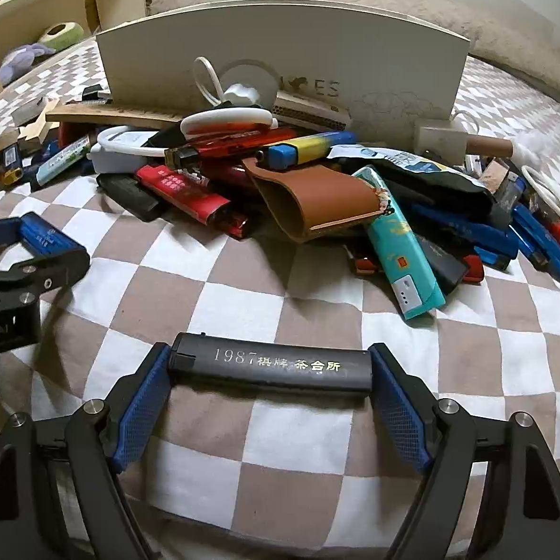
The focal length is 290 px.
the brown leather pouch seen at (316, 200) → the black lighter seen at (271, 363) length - 2.6 in.
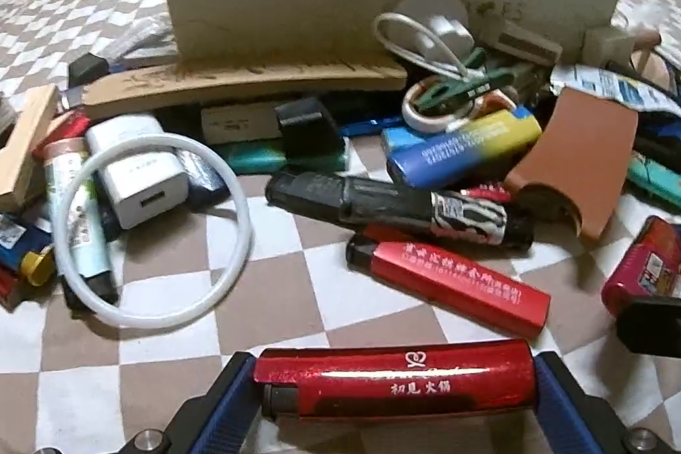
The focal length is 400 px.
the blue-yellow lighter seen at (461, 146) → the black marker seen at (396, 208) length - 1.8 in.
